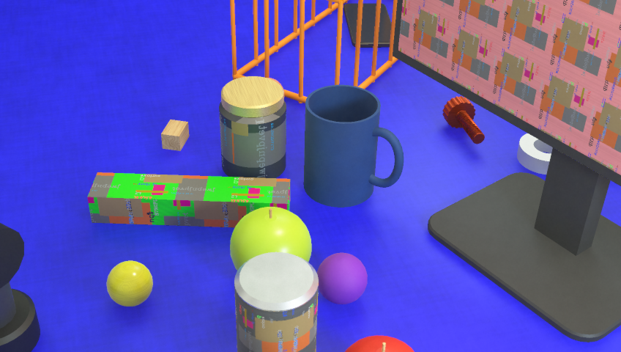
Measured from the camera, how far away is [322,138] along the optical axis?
0.88 meters

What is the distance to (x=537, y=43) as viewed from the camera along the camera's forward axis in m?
0.78

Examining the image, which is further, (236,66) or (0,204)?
(236,66)

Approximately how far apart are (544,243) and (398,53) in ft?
0.88

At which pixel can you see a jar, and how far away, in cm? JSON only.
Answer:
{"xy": [253, 128], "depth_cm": 90.0}

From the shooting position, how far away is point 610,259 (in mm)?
844

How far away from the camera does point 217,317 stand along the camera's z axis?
781 millimetres

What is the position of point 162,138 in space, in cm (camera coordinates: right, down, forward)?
(-17.8, -4.5, 99.7)

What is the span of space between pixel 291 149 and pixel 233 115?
5.08 inches

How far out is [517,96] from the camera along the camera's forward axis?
2.698 feet

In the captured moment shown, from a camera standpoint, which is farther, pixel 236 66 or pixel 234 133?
pixel 236 66

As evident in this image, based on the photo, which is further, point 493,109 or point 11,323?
point 493,109

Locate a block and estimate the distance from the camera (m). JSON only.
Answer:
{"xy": [175, 135], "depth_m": 0.992}

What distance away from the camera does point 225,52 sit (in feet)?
3.97

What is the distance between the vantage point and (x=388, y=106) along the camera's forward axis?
1097mm

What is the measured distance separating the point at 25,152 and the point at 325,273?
0.43m

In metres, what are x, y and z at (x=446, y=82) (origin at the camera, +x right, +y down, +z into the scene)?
(0.147, -0.101, 0.899)

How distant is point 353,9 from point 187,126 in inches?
16.71

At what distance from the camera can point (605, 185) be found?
31.83 inches
